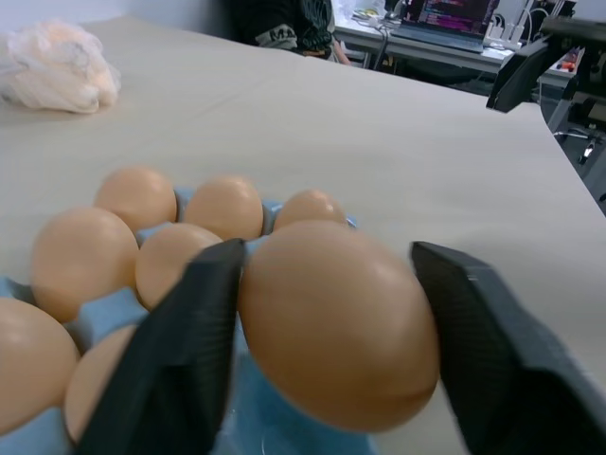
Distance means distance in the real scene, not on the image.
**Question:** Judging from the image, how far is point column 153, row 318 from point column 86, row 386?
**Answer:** ~7.0 centimeters

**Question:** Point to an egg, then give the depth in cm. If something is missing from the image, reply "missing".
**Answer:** column 336, row 323, 7.4 centimeters

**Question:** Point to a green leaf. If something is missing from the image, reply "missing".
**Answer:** missing

